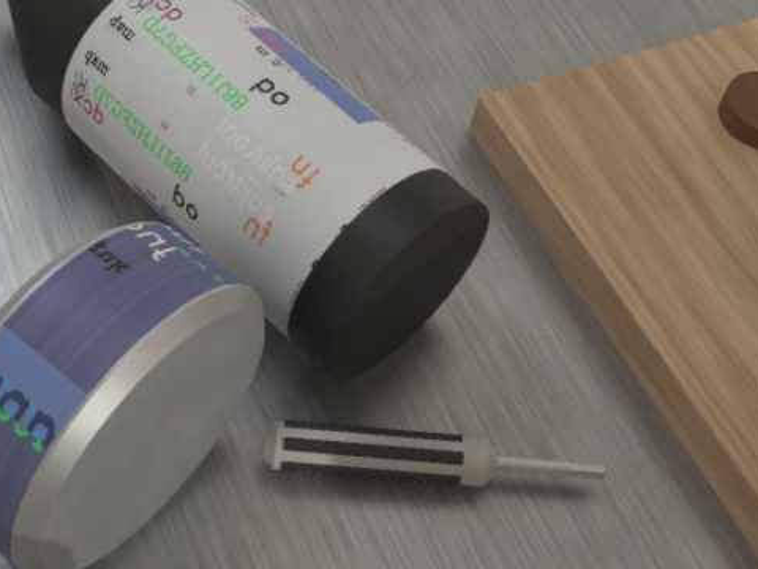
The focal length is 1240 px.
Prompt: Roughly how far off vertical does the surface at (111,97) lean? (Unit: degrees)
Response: 29

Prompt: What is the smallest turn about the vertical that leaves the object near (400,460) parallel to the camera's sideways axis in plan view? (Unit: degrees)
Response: 0

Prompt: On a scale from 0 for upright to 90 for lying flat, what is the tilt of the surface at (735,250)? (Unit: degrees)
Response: 90

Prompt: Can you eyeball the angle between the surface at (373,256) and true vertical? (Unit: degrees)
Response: 59

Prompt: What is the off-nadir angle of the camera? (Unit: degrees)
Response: 36

